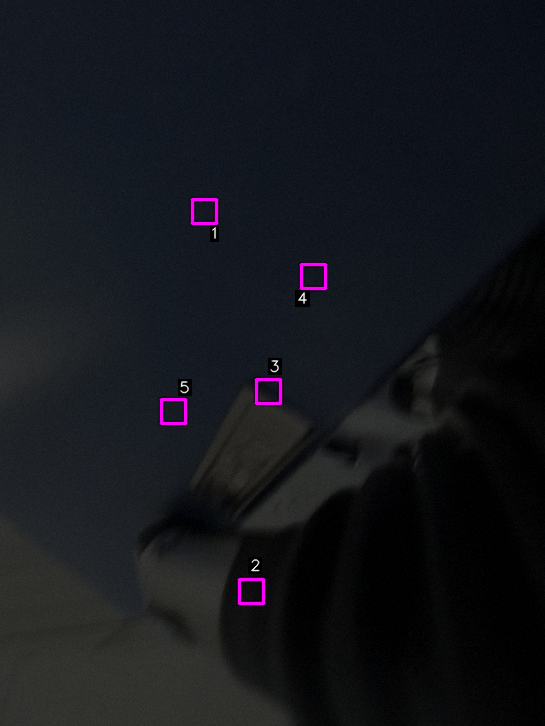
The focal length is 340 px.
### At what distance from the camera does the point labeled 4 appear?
Judging by eye, the point labeled 4 is 2.5 in from the camera.

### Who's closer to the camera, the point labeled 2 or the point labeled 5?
Of the point labeled 2 and the point labeled 5, nearest the camera position is the point labeled 2.

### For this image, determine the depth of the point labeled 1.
The point labeled 1 lies at roughly 2.6 in from the camera.

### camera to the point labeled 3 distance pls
Relative to the camera, the point labeled 3 sits at a depth of 3.1 in.

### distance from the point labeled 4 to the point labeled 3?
The straight-line distance between the point labeled 4 and the point labeled 3 is 1.1 in.

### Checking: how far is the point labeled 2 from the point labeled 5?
The distance from the point labeled 2 to the point labeled 5 is 1.8 in.

